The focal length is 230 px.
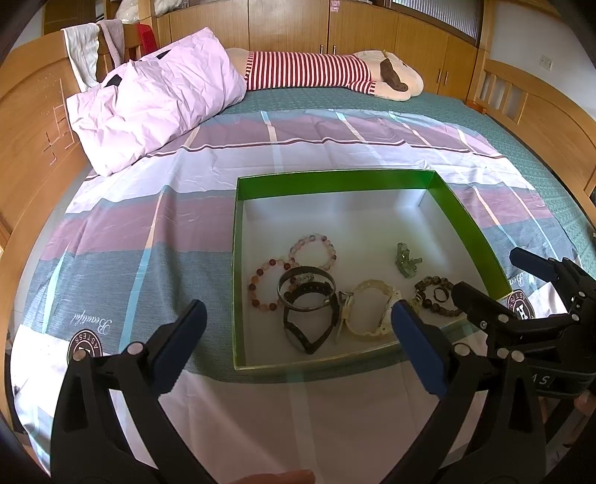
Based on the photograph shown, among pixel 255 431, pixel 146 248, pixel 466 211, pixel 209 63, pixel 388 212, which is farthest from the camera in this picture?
pixel 209 63

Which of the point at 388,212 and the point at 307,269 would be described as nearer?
the point at 307,269

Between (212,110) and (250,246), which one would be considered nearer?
(250,246)

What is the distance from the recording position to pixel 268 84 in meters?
0.753

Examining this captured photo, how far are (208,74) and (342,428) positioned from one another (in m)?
0.797

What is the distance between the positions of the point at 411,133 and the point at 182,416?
741 mm

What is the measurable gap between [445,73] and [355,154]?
4.194 ft

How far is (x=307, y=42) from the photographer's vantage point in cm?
81.7

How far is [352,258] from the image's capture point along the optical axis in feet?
0.896

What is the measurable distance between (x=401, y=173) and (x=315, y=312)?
0.212m

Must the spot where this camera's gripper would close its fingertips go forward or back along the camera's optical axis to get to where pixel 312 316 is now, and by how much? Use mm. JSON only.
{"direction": "forward", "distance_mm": 97}

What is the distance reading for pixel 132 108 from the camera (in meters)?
0.381

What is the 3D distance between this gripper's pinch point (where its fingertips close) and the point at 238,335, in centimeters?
6.7

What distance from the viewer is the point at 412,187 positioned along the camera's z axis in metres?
0.303

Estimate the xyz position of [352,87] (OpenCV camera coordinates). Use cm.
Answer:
(22.8, -62.1, 78.6)

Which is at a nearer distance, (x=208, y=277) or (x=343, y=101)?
(x=208, y=277)

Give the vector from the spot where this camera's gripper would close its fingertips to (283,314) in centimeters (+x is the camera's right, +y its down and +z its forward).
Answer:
(-1.5, 4.5, 9.7)

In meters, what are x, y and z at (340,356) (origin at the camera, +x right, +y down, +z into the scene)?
(0.028, 0.078, 0.135)

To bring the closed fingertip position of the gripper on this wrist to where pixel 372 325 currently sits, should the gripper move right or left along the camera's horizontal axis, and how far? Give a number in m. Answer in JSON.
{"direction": "right", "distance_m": 0.078}

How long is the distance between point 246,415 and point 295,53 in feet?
3.672

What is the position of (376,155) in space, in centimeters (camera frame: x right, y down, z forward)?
(16.5, -17.3, 44.1)

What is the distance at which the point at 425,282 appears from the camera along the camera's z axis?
0.811ft

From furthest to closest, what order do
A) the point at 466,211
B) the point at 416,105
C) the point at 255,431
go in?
1. the point at 416,105
2. the point at 466,211
3. the point at 255,431

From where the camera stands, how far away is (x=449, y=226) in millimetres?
267

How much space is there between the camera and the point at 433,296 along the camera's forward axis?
9.34 inches

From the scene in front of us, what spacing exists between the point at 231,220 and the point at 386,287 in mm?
219

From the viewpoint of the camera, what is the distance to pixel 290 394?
176 mm
